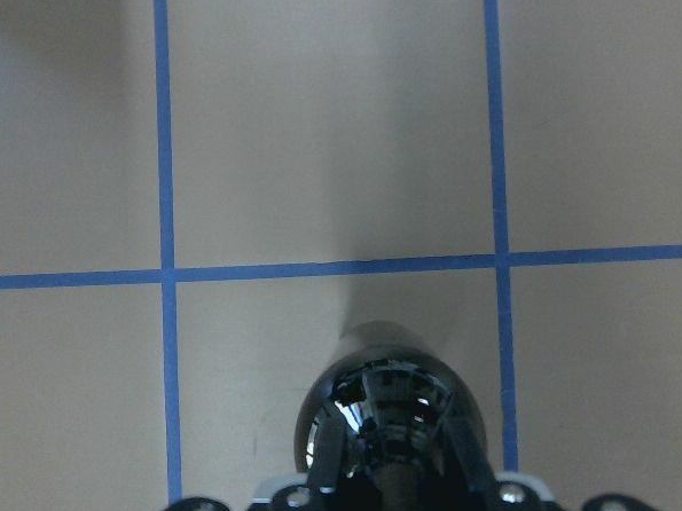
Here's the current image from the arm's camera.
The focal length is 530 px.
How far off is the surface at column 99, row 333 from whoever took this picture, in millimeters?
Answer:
around 388 mm
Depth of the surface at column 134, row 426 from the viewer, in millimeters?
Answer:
around 385 mm
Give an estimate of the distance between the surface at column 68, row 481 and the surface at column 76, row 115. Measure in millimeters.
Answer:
around 267 mm
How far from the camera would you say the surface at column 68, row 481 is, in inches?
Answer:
around 15.2 in
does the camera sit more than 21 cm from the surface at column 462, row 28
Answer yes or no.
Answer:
yes
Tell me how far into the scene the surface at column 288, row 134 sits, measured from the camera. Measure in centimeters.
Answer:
around 38.5 cm
